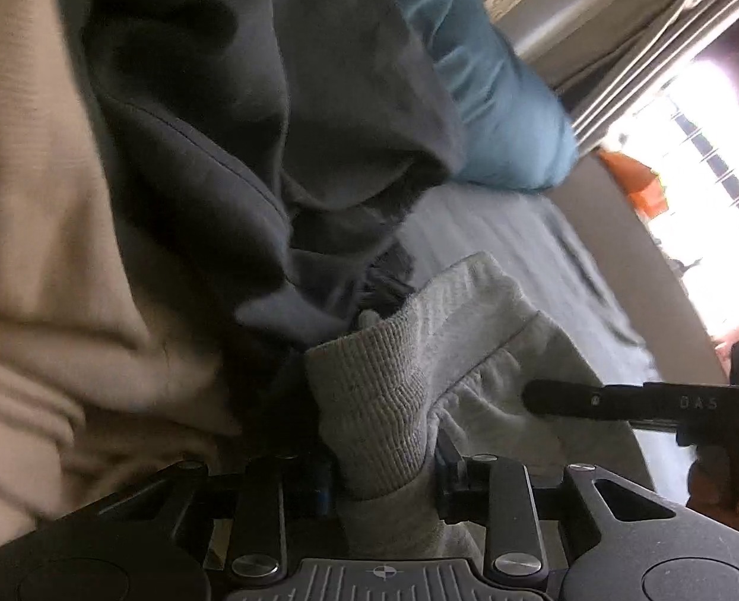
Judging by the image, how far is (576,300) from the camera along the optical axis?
56.6 centimetres

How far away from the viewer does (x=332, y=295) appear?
0.184 meters

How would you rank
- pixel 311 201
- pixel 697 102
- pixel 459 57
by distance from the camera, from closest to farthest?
pixel 311 201
pixel 459 57
pixel 697 102

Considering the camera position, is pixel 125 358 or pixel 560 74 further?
pixel 560 74

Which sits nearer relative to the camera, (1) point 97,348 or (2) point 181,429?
(1) point 97,348

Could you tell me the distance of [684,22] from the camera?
2.958ft

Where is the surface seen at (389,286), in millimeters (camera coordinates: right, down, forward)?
(11, -7, 235)

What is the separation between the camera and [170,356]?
0.329ft

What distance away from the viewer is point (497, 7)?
921mm

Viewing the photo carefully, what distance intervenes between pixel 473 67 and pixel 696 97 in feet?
6.639

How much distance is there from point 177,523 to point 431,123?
227 mm

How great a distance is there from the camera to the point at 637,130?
1.603 m

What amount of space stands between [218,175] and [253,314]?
3.7cm

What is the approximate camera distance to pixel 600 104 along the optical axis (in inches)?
43.17

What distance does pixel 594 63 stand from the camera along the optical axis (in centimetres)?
106.0

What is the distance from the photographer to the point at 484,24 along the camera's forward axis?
1.227ft

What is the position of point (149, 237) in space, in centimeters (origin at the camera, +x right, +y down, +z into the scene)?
(-4.6, -1.4, 8.5)

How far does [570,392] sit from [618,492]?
0.146m

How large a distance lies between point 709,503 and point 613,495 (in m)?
0.197

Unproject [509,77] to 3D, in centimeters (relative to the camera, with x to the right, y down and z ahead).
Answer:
(13.9, -23.0, 39.9)

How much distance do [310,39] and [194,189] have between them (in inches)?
5.21

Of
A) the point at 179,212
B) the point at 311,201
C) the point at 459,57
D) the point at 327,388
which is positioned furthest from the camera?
the point at 459,57

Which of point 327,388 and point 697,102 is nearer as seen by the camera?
point 327,388
